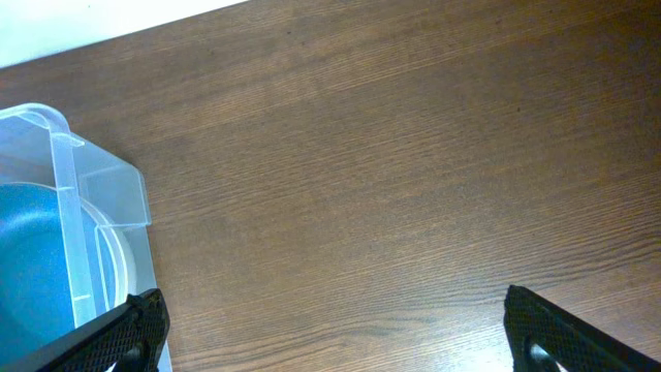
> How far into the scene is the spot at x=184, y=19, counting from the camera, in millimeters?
Approximately 418mm.
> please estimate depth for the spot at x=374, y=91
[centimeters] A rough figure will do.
Approximately 39cm.
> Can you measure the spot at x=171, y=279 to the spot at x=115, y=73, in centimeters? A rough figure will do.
Approximately 26cm.
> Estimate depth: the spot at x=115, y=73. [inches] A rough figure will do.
Approximately 16in.
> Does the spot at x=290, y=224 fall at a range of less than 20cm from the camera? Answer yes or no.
No.
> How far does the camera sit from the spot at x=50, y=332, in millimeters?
Approximately 331mm.
